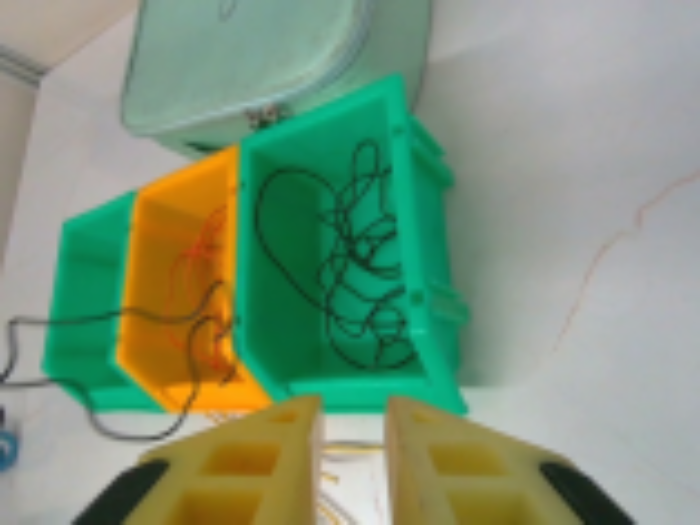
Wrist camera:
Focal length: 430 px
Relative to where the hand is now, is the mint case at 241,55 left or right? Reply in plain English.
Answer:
Left, I think.
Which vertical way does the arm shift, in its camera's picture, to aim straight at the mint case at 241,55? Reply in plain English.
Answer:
Up.
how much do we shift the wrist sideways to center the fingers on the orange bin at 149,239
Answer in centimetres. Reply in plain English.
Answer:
16.3 cm to the left to line up with the orange bin at 149,239.
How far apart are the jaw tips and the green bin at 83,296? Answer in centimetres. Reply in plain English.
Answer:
40.4 cm.
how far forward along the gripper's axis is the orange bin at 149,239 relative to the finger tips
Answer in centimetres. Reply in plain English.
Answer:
Approximately 24.4 cm.
